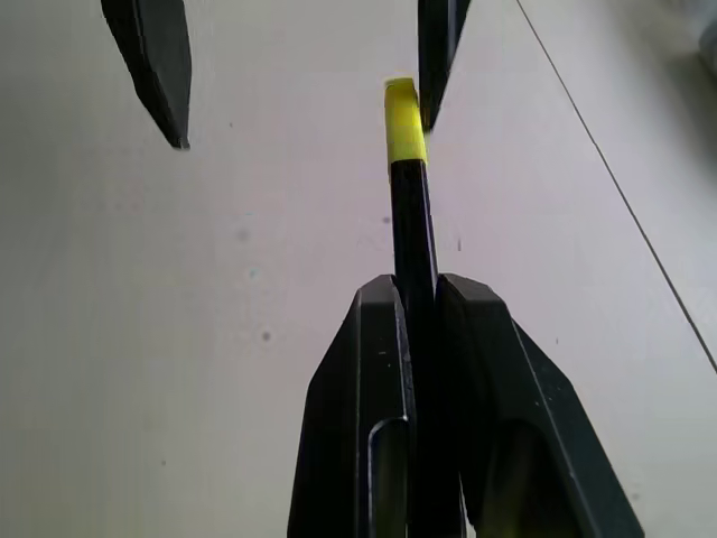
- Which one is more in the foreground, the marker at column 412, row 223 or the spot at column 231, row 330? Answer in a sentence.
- Between the spot at column 231, row 330 and the marker at column 412, row 223, the nearer to the camera turns out to be the marker at column 412, row 223.
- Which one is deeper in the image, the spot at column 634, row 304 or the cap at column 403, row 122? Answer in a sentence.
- Of the pair the cap at column 403, row 122 and the spot at column 634, row 304, the one farther out is the spot at column 634, row 304.
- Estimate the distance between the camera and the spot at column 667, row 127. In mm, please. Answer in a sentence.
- The distance between the lens and the spot at column 667, row 127 is 274 mm.
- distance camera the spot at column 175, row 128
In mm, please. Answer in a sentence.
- Measured from the camera, the spot at column 175, row 128 is 111 mm away.
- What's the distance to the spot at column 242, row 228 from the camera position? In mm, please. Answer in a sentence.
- The depth at the spot at column 242, row 228 is 199 mm.
